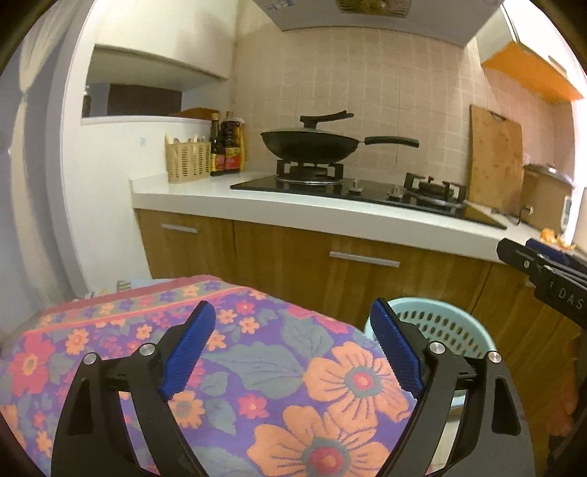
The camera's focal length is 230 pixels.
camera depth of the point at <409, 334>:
7.8 cm.
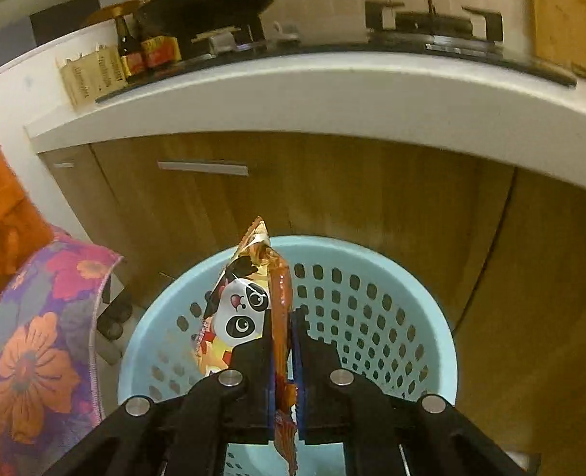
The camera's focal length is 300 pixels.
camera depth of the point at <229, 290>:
14.1 cm.
